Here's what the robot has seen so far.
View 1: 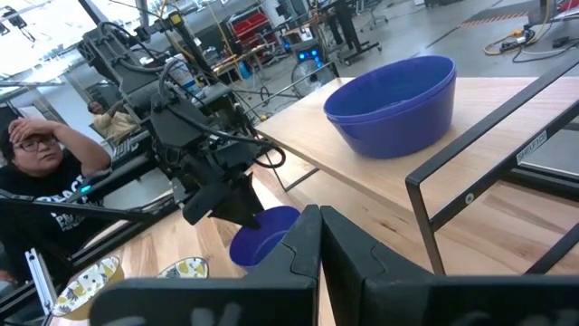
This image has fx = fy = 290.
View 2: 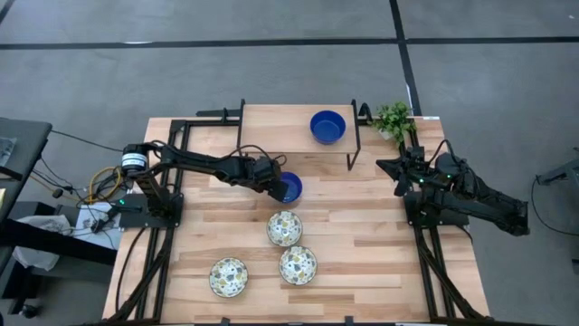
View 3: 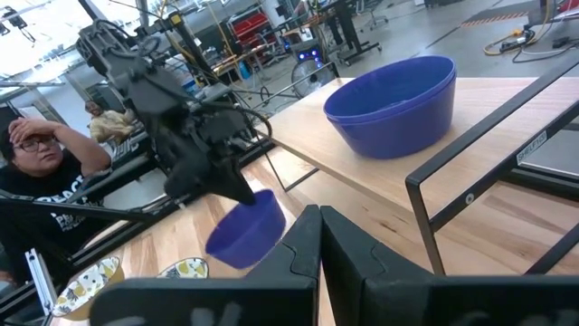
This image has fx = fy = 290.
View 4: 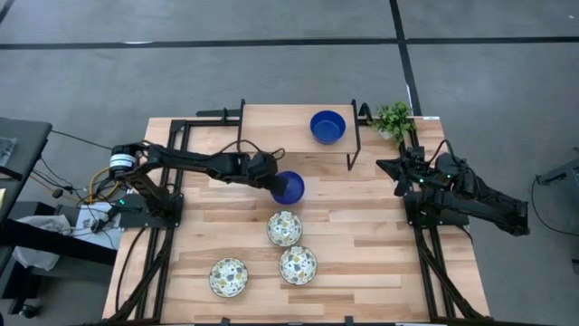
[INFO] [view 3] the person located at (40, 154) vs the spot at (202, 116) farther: The person located at (40, 154).
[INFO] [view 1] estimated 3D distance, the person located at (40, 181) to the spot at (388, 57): 418cm.
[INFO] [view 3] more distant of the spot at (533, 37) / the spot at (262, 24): The spot at (262, 24).
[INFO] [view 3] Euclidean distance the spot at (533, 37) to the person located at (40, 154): 410cm.
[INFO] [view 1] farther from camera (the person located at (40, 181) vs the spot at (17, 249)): The person located at (40, 181).
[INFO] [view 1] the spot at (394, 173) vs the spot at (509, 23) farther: The spot at (509, 23).
